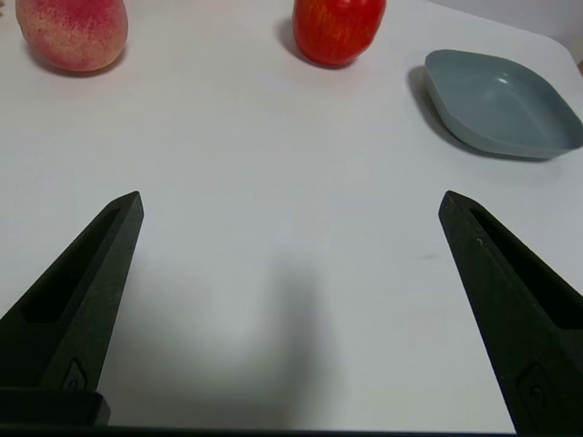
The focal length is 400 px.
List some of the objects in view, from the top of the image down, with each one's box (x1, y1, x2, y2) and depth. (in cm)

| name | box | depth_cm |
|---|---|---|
| pink peach | [16, 0, 128, 72] | 26.7 |
| red apple | [292, 0, 386, 66] | 33.0 |

